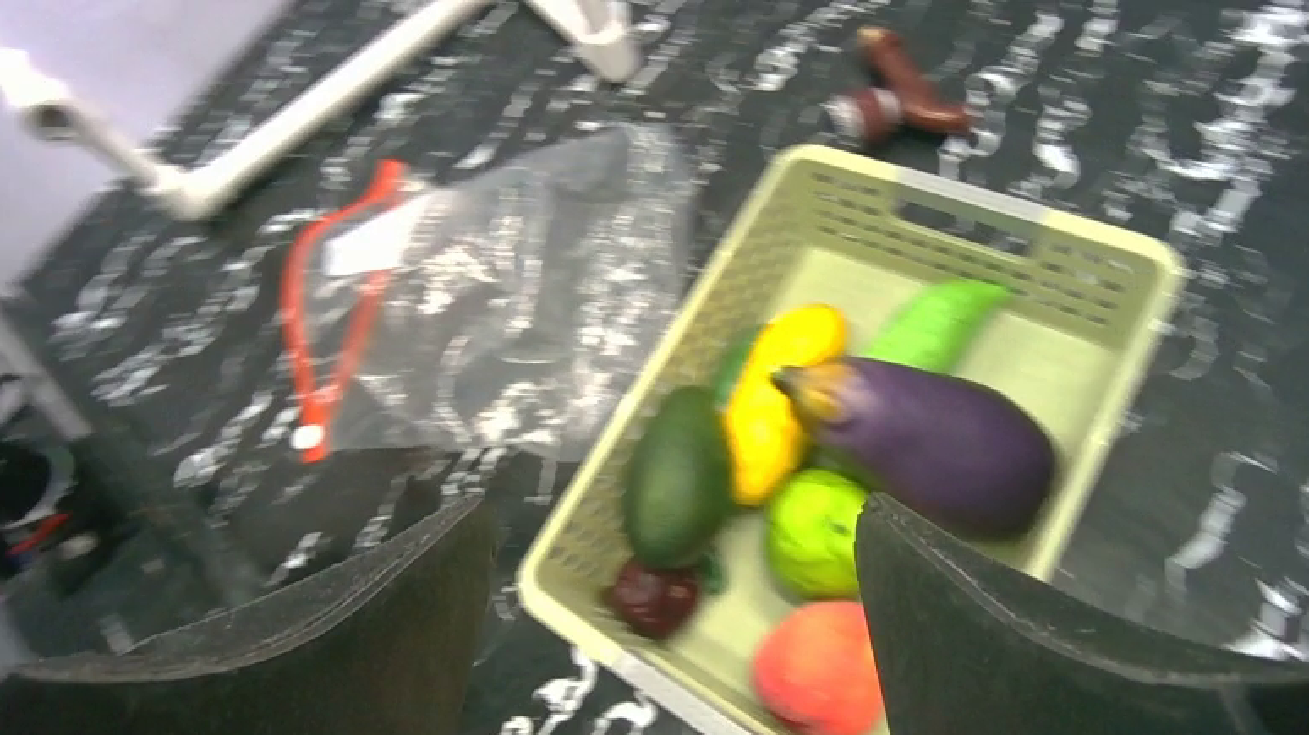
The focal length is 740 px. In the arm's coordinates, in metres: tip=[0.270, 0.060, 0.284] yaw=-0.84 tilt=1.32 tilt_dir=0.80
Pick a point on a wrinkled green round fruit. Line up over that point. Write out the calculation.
Wrinkled green round fruit: pixel (814, 511)
Spot straight below the gripper: (794, 645)
Gap right in the picture ≈ 0.015 m
Gap up in the picture ≈ 0.060 m
Picture right, in the arm's axes = (cos(yaw), sin(yaw)) = (cos(-0.84), sin(-0.84)) = (0.667, -0.745)
Picture up, in the arm's axes = (-sin(yaw), cos(yaw)) = (0.745, 0.667)
Move = gap right × picture right + gap up × picture up = 0.015 × (0.667, -0.745) + 0.060 × (0.745, 0.667) = (0.055, 0.029) m
Target = tip + move = (0.270, 0.060) + (0.055, 0.029) = (0.325, 0.089) m
Distance to move = √(0.055² + 0.029²) = 0.062 m
Lined up before moving (within 0.02 m)? 0.062 ≥ 0.02, so no
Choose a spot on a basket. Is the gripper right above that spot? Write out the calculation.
Basket: pixel (858, 228)
Spot straight below the gripper: (794, 645)
Gap right in the picture ≈ 0.054 m
Gap up in the picture ≈ 0.240 m
Picture right, in the arm's axes = (cos(yaw), sin(yaw)) = (cos(-0.84), sin(-0.84)) = (0.667, -0.745)
Picture up, in the arm's axes = (-sin(yaw), cos(yaw)) = (0.745, 0.667)
Move = gap right × picture right + gap up × picture up = 0.054 × (0.667, -0.745) + 0.240 × (0.745, 0.667) = (0.215, 0.120) m
Target = tip + move = (0.270, 0.060) + (0.215, 0.120) = (0.485, 0.180) m
Distance to move = √(0.215² + 0.120²) = 0.246 m
Lined up (within 0.02 m)? 0.246 ≥ 0.02, so no
